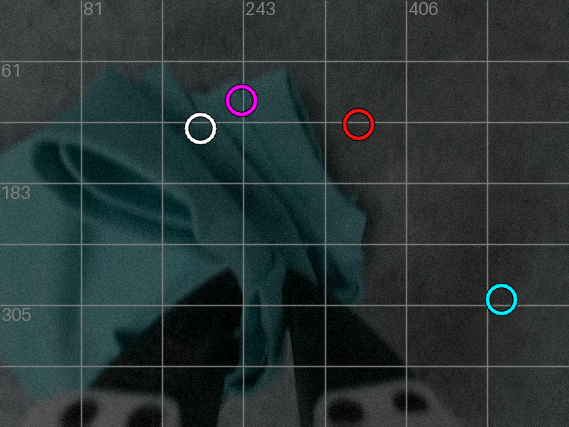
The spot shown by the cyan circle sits 19cm from the camera.
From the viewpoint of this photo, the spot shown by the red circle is 16cm away.
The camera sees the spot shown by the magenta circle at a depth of 14cm.
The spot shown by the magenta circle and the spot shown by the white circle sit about 2cm from each other.
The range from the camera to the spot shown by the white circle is 14cm.
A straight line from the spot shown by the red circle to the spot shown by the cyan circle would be 11cm long.
